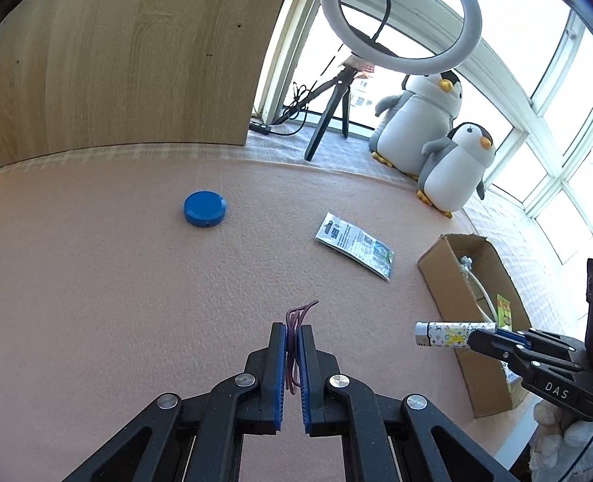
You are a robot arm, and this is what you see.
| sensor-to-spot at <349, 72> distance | 14.8 inches |
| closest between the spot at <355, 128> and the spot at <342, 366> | the spot at <342, 366> |
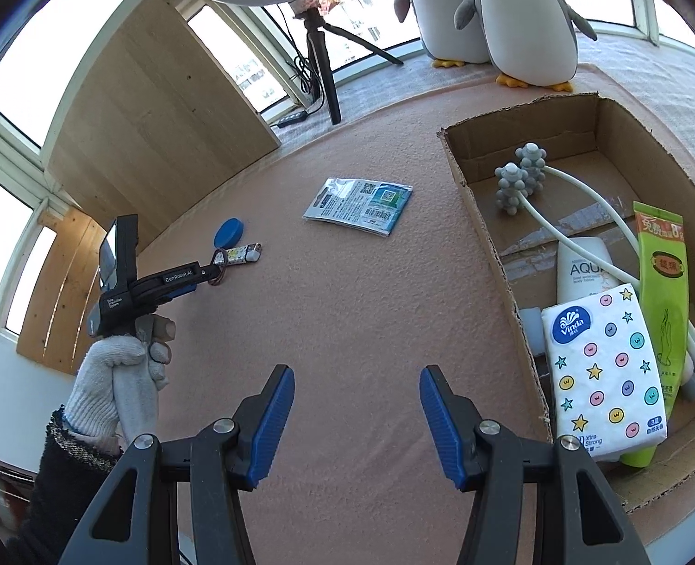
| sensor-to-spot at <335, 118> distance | 15.0 inches |
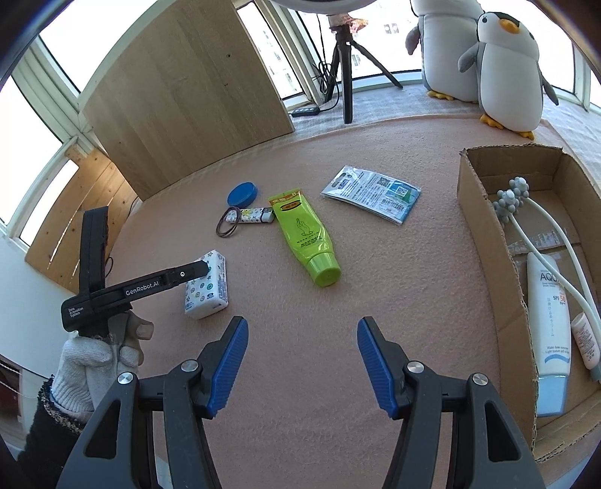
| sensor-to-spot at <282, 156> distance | 14.7 inches |
